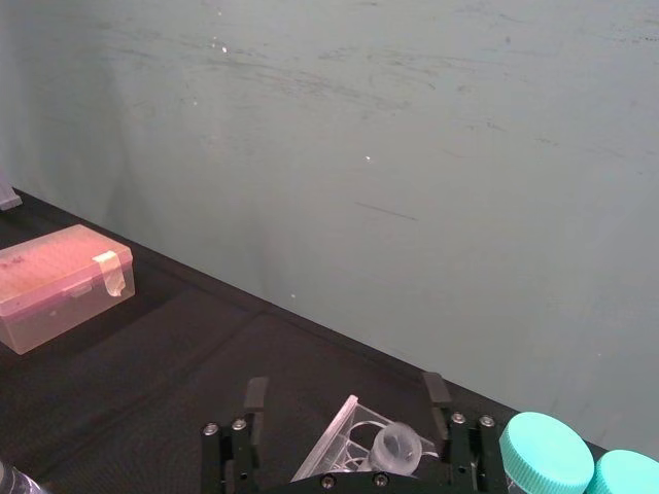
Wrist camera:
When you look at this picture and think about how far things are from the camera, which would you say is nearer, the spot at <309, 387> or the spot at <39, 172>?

spot at <309, 387>

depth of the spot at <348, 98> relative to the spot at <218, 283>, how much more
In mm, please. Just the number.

204

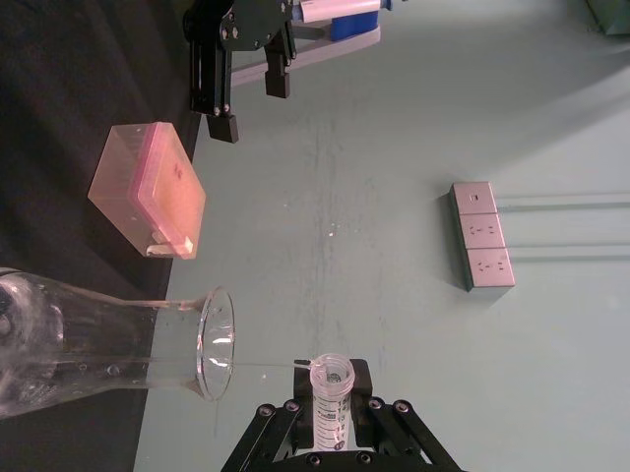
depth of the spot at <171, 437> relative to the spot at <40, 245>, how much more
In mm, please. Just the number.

426

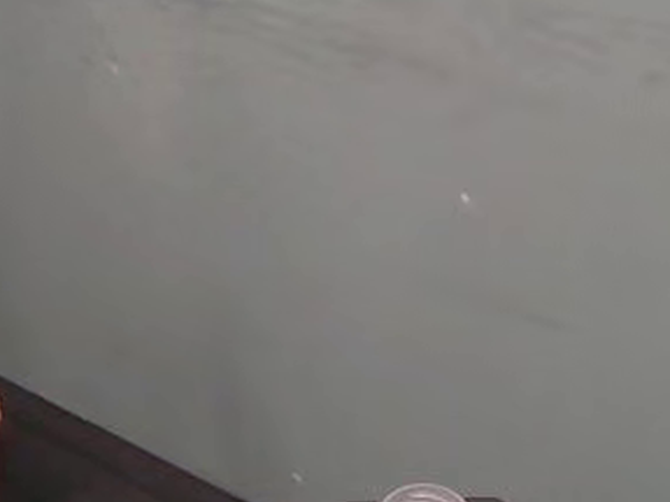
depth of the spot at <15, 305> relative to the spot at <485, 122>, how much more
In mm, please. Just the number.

355

